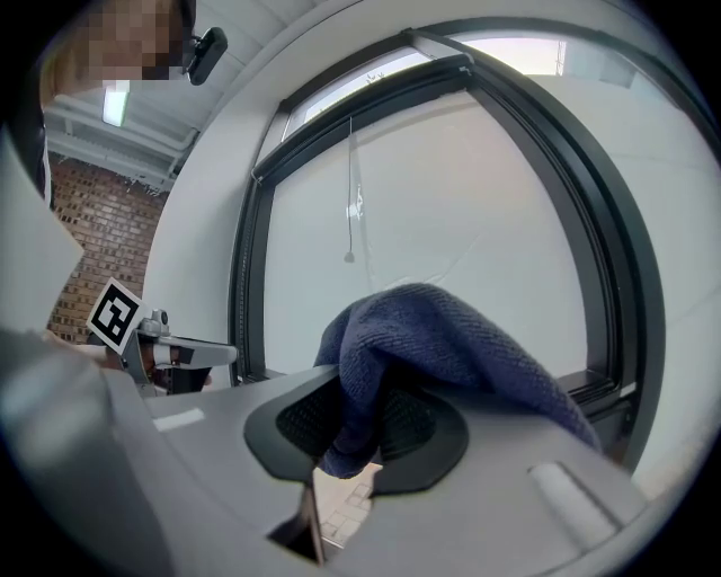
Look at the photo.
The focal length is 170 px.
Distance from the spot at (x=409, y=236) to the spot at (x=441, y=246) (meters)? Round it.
0.07

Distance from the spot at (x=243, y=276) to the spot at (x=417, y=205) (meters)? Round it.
0.54

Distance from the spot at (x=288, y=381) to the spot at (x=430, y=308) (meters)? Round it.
0.08

